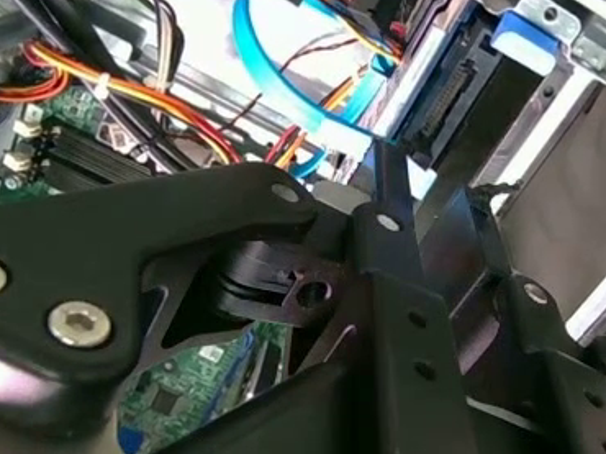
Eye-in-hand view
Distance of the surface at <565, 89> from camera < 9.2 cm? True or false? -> False
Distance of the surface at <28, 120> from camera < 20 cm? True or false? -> False
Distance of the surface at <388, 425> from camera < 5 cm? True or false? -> False
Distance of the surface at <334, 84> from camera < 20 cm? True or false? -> False
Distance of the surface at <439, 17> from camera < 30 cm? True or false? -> True
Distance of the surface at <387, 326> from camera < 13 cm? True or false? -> True
